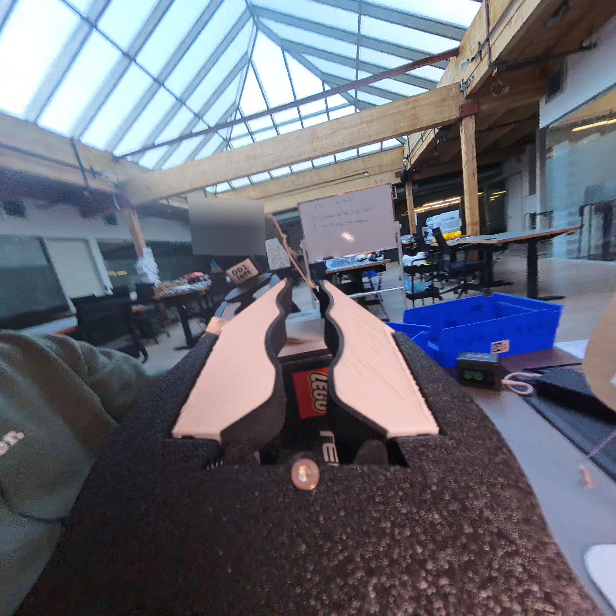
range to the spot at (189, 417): 66 millimetres
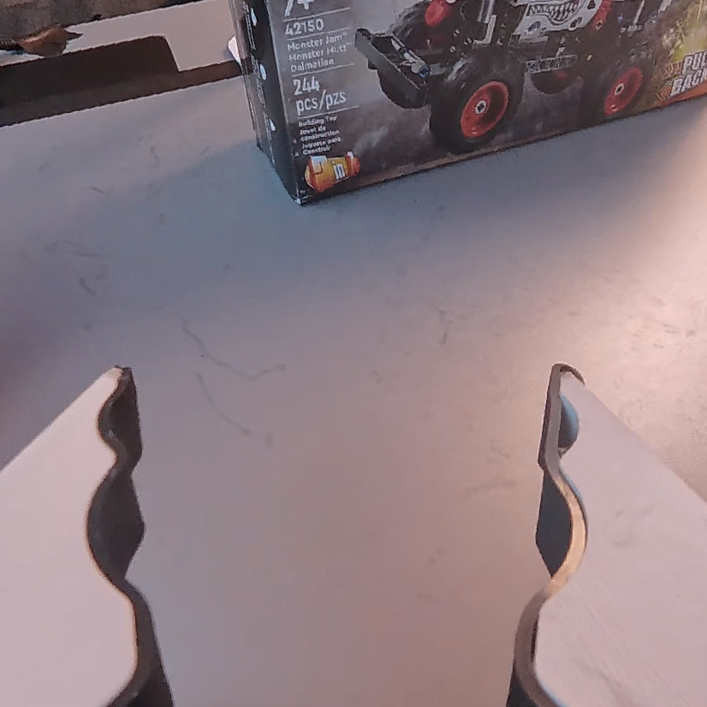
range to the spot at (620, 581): 81 millimetres
